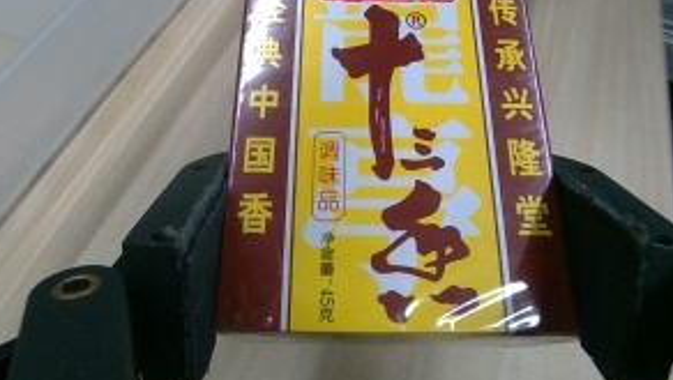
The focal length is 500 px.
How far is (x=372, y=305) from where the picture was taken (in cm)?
8.2

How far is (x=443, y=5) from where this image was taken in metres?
0.10

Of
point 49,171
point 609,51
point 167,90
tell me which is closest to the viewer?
point 49,171

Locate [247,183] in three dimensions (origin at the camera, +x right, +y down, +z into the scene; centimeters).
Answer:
(-1.6, -0.1, 8.9)

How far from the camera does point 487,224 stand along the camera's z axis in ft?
0.28

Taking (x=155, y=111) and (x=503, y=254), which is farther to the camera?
(x=155, y=111)

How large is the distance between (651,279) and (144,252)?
68 mm

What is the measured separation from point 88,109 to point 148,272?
0.493ft

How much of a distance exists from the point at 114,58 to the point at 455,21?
0.468 ft

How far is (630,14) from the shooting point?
251mm

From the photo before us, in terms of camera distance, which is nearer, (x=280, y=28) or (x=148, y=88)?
(x=280, y=28)

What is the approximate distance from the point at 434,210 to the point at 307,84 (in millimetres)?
34

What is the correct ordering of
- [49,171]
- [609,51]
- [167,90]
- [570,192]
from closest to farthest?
[570,192]
[49,171]
[167,90]
[609,51]

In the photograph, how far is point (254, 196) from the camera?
8.8 centimetres

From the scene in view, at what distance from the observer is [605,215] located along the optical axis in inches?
2.94

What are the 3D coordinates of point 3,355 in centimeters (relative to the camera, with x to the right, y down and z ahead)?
(-4.0, 2.0, 6.2)

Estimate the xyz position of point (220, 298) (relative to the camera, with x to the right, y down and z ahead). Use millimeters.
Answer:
(-19, 18, 83)

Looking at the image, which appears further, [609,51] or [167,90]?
[609,51]

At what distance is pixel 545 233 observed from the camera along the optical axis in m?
0.09

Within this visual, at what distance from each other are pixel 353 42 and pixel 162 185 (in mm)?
109

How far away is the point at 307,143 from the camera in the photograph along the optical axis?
0.09 meters

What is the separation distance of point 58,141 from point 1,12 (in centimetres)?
7.1

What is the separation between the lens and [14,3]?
0.20m
